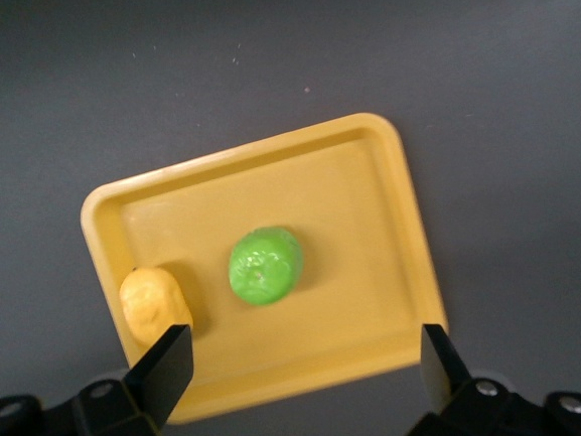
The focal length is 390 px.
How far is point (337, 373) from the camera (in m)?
0.417
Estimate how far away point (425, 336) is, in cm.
14.1
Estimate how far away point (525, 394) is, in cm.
44.3
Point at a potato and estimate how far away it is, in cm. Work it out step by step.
Pixel: (154, 305)
Endpoints: (124, 318), (181, 290)
Span in pixels = √((181 - 124)² + (318 - 290)²) = 64 px
True span ≈ 6.1 cm
Depth = focal length × true span / span in pixels = 390 × 6.1 / 64 = 37.2 cm
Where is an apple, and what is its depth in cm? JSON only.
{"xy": [265, 265], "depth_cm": 36.4}
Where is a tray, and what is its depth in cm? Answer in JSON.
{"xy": [353, 178], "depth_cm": 41.8}
